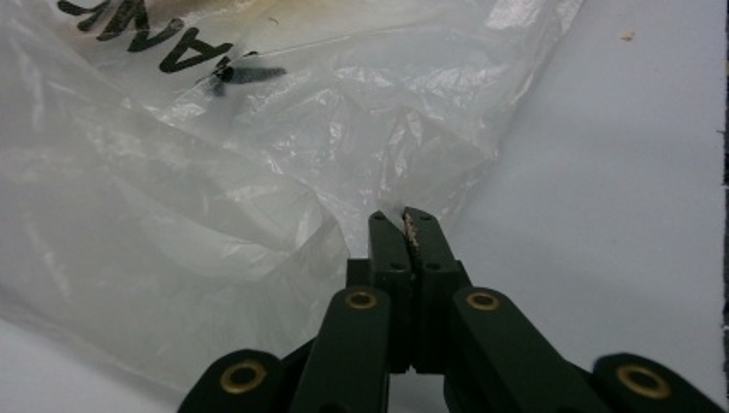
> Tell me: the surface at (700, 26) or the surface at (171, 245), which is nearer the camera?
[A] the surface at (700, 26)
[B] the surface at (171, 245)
[B]
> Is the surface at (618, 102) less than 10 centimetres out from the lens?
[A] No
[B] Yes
[A]
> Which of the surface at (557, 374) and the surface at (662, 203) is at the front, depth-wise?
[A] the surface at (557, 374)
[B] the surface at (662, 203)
[A]
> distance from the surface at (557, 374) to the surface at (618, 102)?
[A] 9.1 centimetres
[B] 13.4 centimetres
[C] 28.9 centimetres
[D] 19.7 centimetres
[B]
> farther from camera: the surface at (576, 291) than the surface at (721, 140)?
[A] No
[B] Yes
[A]
